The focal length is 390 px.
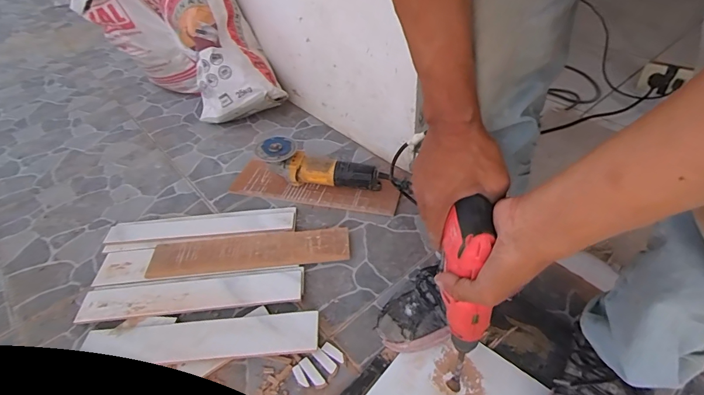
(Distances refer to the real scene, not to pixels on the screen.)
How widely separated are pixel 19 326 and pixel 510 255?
852mm

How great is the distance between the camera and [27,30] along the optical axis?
2.013m

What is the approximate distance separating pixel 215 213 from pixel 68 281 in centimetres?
30.4

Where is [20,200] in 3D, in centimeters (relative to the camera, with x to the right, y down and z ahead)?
(-82.4, 0.7, 98.9)

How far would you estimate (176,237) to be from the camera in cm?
83.1

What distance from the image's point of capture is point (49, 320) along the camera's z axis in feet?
2.374

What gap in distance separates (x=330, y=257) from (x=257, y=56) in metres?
0.686

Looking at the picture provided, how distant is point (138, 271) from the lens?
2.555 ft

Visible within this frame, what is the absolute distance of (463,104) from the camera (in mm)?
362

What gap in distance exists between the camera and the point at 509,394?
1.836ft

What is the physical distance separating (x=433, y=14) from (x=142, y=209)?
0.839m

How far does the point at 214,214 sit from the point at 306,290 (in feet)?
1.021

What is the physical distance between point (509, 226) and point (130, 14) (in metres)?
1.282

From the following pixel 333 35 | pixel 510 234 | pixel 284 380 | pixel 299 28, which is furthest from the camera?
pixel 299 28

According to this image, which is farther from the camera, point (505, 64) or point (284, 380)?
point (284, 380)

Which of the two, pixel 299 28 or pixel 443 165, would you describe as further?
pixel 299 28

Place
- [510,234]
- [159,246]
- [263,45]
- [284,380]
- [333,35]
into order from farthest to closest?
[263,45] > [333,35] > [159,246] > [284,380] > [510,234]

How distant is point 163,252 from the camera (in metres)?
0.802

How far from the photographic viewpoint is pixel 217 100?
108.9cm

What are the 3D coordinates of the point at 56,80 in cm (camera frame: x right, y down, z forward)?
(-113.1, -45.1, 152.1)

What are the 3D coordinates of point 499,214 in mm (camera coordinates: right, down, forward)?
(134, 15, 357)

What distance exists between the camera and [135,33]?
3.845ft

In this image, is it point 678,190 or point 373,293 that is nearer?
point 678,190
